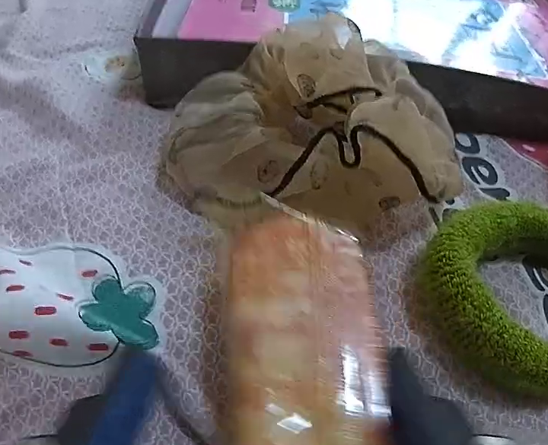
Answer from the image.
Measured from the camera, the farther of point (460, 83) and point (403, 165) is point (460, 83).
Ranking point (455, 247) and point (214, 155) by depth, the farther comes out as point (214, 155).
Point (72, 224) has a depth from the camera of 15.5 cm.
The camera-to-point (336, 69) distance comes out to 15.2 cm.
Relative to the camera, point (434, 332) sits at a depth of 14.0 cm.
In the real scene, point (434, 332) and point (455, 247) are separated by 2.7 cm, point to point.
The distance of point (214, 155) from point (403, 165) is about 6.5 cm.
